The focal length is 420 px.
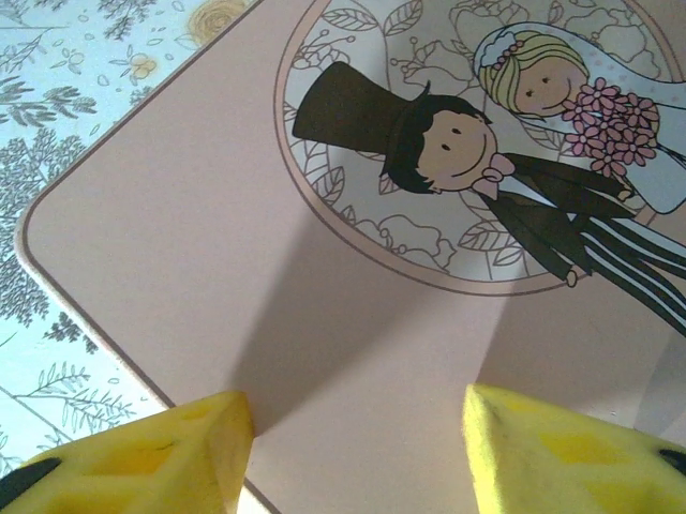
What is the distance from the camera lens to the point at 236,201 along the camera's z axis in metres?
0.111

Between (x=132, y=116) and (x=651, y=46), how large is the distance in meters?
0.152

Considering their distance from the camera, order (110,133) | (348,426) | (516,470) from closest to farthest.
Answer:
(516,470) → (348,426) → (110,133)

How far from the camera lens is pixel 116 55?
0.237 meters

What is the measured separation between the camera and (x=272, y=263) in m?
0.106

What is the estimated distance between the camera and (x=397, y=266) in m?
0.104

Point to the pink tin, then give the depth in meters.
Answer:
(215, 269), 0.106 meters

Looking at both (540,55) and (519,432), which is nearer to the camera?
(519,432)

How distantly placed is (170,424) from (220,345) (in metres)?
0.027

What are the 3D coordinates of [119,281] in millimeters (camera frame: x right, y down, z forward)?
(-59, 6, 107)

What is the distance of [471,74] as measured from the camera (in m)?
0.119

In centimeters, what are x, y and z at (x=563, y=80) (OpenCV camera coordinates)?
(6.1, -5.0, 11.7)

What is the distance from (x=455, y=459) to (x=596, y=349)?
42 millimetres

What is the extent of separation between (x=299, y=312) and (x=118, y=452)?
4.7 cm

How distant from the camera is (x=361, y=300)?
103 mm

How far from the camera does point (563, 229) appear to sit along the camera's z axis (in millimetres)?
105

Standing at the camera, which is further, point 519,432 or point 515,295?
point 515,295

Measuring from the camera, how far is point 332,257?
106 millimetres
